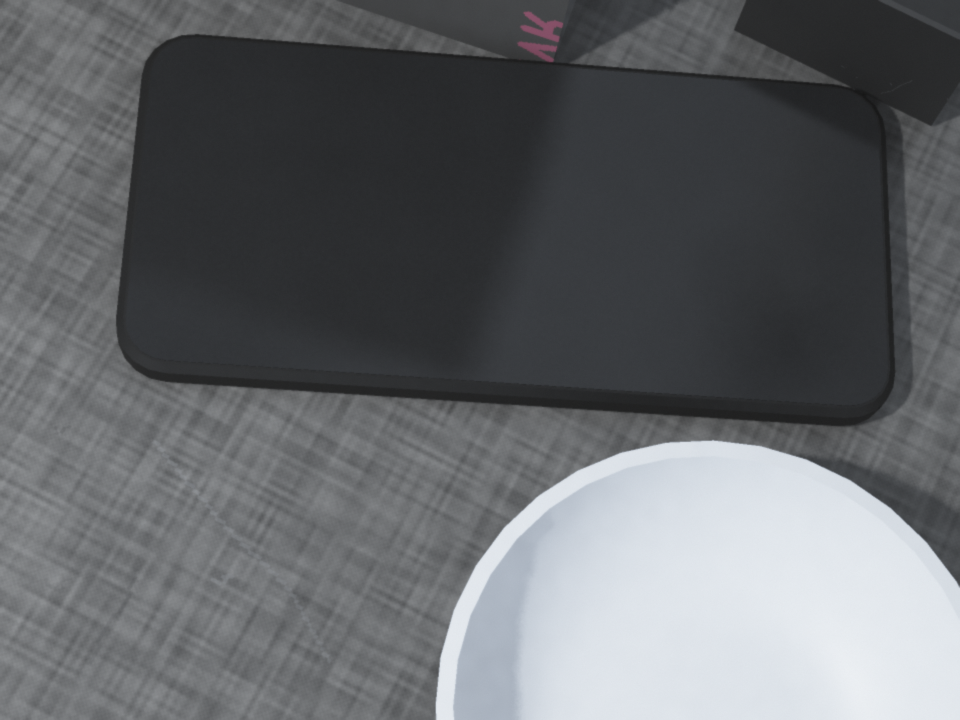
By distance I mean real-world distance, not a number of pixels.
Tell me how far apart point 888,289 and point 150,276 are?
14.8cm

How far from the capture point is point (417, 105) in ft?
1.389

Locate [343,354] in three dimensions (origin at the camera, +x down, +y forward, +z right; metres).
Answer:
(-0.001, 0.402, -0.026)

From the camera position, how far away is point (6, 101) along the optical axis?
42.4 cm

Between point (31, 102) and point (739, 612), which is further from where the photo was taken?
point (31, 102)

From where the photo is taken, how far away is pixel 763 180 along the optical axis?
42.5 centimetres

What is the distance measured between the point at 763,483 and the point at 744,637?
31 millimetres

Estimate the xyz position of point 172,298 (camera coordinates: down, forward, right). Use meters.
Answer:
(-0.012, 0.403, -0.060)

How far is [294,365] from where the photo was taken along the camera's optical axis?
0.401 m

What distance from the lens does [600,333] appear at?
0.409 metres

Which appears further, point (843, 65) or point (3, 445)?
point (843, 65)

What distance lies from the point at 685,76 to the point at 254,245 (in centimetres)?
9.7

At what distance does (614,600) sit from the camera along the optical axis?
0.393 meters

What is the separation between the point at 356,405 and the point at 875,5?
0.430 ft

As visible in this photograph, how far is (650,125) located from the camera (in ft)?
1.401

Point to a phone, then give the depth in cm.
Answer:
[507,233], 41.5 cm

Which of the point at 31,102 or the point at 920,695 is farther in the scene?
the point at 31,102

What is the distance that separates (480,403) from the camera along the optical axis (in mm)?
410
